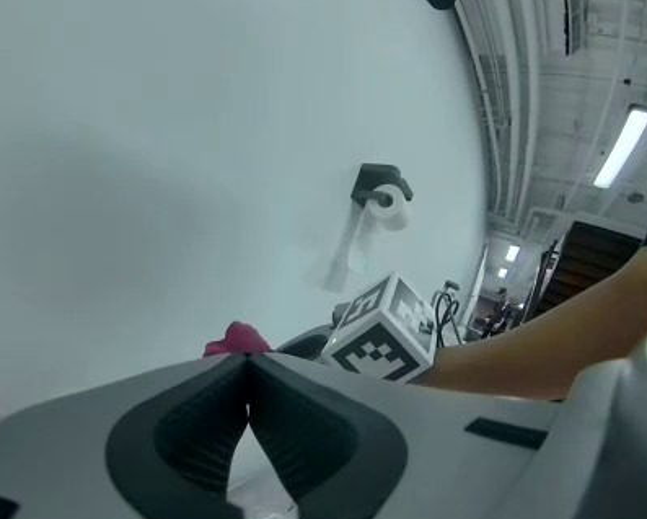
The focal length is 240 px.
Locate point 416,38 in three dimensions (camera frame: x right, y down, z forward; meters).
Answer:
(0.432, -0.831, 0.778)

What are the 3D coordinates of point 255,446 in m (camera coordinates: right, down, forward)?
(-0.174, 0.599, 0.677)

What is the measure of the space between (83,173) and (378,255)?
0.824 meters

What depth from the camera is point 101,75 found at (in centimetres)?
16.7

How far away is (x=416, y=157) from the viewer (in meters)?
0.929

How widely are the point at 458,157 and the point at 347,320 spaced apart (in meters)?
1.674

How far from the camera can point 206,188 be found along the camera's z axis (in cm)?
33.5

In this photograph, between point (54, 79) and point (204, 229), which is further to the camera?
point (204, 229)

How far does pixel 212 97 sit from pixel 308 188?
0.269m

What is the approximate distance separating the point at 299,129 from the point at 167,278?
36.9 cm

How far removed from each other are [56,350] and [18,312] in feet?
0.266

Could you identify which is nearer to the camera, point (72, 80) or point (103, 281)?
point (72, 80)

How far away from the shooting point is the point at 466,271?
305.5 centimetres

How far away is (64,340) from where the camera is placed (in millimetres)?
219

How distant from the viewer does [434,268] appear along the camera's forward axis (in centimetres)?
157.3

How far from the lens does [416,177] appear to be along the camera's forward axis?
3.179 feet

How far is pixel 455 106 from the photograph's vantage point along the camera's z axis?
4.245 feet

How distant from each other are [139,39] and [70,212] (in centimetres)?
25.3

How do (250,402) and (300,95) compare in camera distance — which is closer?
(250,402)

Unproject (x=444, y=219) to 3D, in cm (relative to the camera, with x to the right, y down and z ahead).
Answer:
(72.3, -22.0, 147.8)

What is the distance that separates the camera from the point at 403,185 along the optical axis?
64.3 cm

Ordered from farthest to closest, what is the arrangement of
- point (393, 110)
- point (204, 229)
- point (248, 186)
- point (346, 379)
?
point (393, 110) → point (248, 186) → point (204, 229) → point (346, 379)

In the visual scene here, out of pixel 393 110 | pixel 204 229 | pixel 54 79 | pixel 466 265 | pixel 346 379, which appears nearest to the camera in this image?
pixel 346 379
